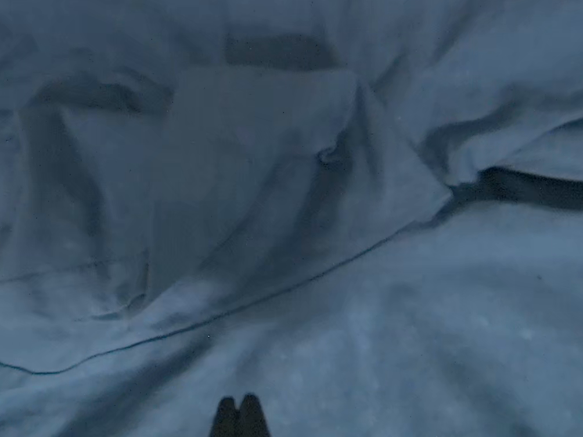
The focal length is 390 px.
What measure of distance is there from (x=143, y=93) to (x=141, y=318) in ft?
0.279

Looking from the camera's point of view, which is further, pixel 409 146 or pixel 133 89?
pixel 133 89

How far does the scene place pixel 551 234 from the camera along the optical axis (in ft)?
0.433

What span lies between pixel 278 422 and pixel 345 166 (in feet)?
0.295

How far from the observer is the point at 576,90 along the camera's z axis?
137mm

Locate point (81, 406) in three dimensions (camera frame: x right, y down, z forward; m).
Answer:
(-0.089, 0.074, 0.157)

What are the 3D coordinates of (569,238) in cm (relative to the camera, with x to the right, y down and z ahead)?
(8.2, 0.5, 13.2)

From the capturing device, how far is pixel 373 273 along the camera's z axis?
13.9 cm

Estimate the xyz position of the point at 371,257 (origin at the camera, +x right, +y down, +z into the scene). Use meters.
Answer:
(0.026, 0.012, 0.137)

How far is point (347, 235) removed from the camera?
13.5cm

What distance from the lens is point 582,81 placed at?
0.137 metres

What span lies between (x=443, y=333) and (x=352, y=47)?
0.098 meters

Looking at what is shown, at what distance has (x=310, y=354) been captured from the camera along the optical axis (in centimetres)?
14.4

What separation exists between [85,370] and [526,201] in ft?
0.571

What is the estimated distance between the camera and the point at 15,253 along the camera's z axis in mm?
132

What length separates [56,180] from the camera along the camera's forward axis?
0.137 m

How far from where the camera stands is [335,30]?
0.476 ft

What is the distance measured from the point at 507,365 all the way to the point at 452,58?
9.5 centimetres

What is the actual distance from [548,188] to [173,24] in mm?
146
